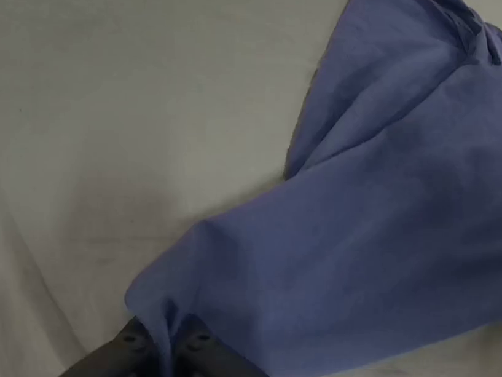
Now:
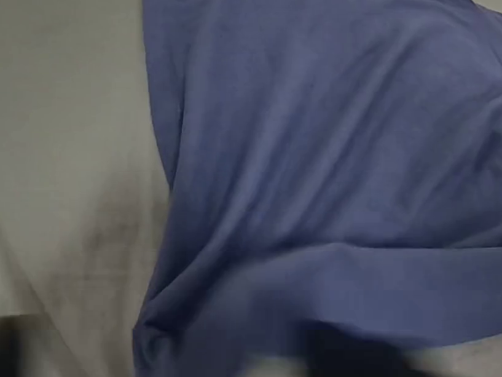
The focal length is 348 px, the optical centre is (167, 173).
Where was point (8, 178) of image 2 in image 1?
[39, 228]
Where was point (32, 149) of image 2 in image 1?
[65, 190]
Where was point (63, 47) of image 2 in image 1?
[90, 56]
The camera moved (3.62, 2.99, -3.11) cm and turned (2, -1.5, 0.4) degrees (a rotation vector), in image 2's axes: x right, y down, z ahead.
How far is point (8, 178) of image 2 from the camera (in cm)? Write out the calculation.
Same point in image 1: (39, 228)
Lens distortion: too large to triangulate
Depth ≈ 19.2 cm
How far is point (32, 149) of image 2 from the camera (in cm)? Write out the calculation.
Same point in image 1: (65, 190)
Lens distortion: too large to triangulate
Depth ≈ 20.3 cm
